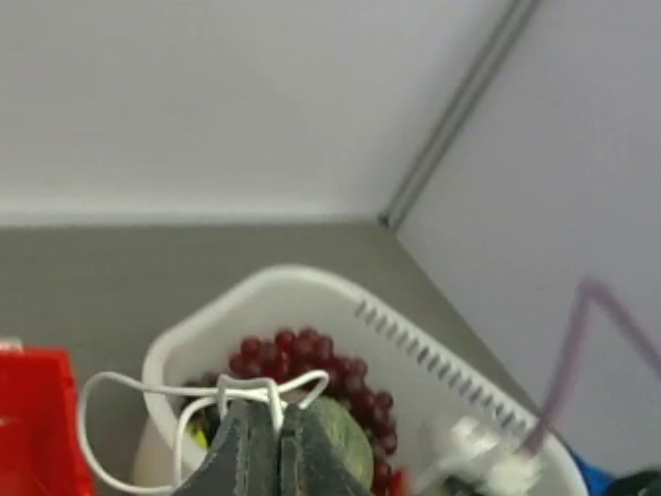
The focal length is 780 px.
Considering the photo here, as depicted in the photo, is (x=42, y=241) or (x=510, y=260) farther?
(x=510, y=260)

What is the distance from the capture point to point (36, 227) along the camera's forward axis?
0.814m

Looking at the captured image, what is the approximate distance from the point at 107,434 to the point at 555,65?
704 millimetres

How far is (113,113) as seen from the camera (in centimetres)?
81.7

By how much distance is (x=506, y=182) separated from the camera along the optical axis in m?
1.054

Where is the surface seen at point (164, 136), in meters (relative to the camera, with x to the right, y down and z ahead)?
(-0.188, -0.124, 0.877)

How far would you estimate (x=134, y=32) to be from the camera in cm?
77.1

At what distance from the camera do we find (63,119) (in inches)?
31.12

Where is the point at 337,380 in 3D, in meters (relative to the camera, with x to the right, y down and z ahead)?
(0.006, 0.116, 0.669)

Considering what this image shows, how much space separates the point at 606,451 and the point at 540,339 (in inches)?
6.39

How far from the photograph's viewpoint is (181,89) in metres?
0.847

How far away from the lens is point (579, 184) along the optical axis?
97.1 centimetres

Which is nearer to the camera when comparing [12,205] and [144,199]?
[12,205]

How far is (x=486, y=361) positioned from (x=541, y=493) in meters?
0.360

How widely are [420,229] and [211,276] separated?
396 millimetres

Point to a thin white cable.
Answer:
(278,398)

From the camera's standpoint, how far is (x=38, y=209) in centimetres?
84.1

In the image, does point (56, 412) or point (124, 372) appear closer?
point (56, 412)
